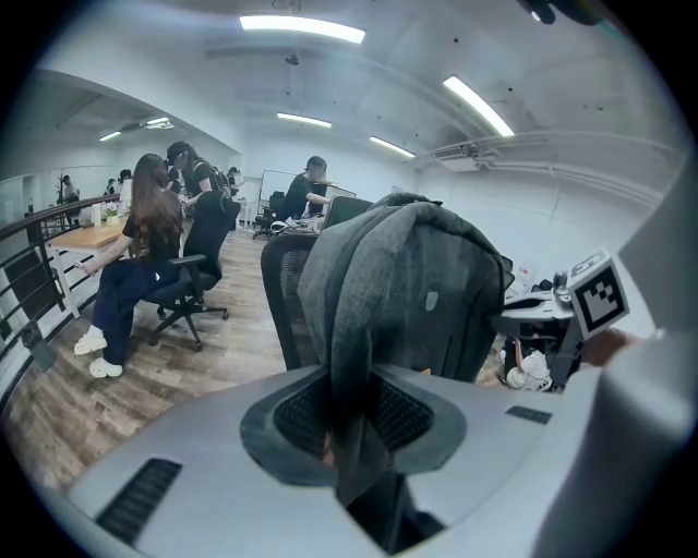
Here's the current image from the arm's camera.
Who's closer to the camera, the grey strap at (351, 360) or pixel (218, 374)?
The grey strap at (351, 360)

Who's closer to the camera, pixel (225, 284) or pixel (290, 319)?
Pixel (290, 319)

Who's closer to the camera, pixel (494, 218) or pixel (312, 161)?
Pixel (312, 161)

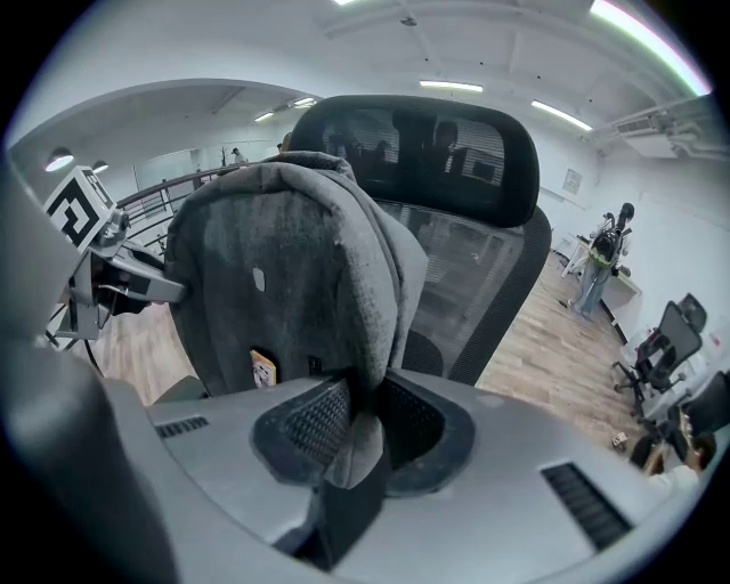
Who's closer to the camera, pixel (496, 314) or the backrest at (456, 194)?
The backrest at (456, 194)

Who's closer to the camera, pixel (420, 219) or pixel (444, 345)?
Pixel (420, 219)

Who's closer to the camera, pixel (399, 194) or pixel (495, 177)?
Pixel (495, 177)

